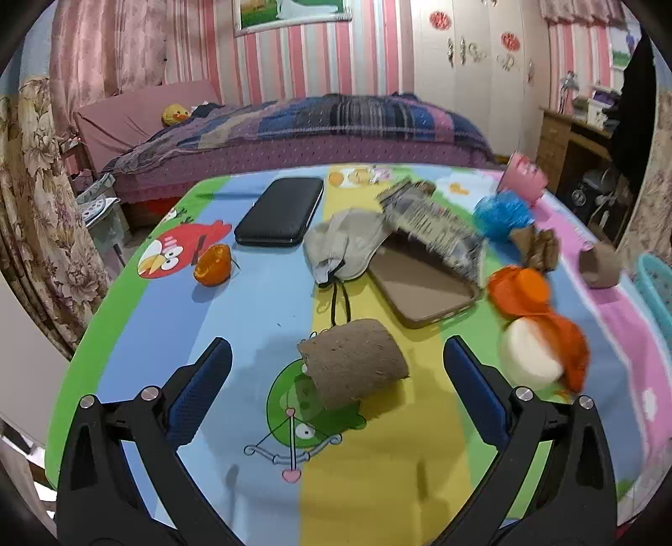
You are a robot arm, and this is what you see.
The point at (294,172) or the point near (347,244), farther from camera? The point at (294,172).
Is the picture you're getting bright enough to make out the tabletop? Yes, the tabletop is brightly lit and its colours are easy to see.
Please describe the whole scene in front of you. A colourful cartoon-covered table sits in a bedroom, scattered with small items such as a black case, a brown tray and crumpled packaging. Behind it are a bed with a plaid cover, striped wallpaper and white cupboards. My two dark gripper fingers reach in from the bottom of the view.
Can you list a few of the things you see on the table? Black case, brown tray, crumpled blue plastic, orange items
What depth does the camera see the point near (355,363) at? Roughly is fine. 14cm from the camera.
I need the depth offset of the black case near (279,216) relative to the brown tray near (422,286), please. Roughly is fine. Approximately 8cm.
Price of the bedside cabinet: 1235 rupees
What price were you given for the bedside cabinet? The bedside cabinet is priced at 1235 rupees.
